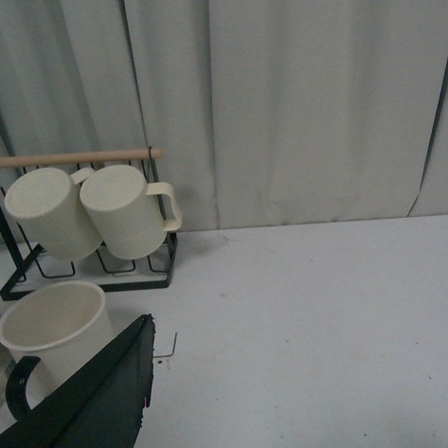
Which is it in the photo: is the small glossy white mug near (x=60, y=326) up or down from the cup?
Down.
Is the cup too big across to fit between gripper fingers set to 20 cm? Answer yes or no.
No.
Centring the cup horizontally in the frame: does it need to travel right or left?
Right.
